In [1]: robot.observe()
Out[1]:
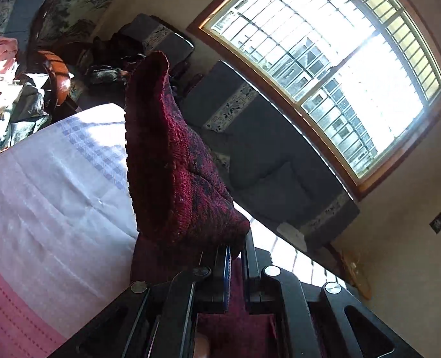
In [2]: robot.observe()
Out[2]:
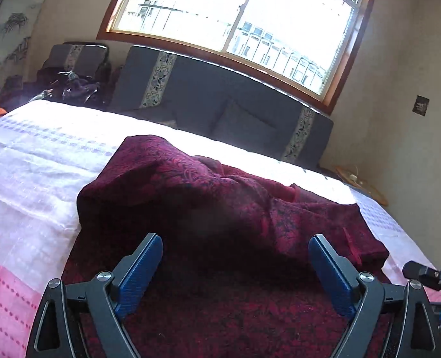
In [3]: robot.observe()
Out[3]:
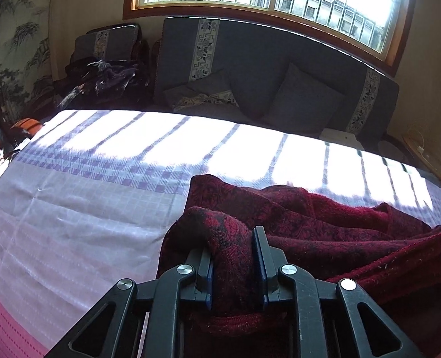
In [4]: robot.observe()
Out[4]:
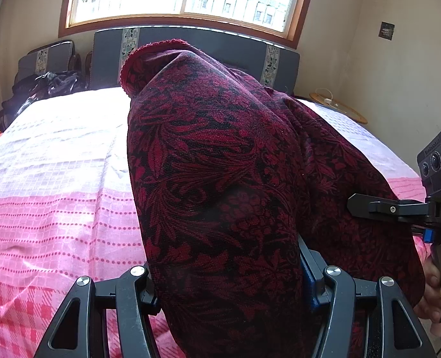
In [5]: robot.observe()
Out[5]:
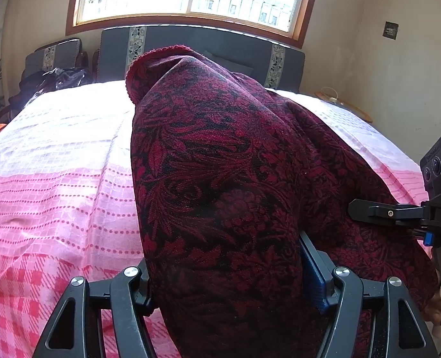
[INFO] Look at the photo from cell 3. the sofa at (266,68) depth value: 0.9 metres.
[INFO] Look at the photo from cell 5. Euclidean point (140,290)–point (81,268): 0.1 metres.
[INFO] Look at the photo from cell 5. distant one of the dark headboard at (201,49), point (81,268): The dark headboard at (201,49).
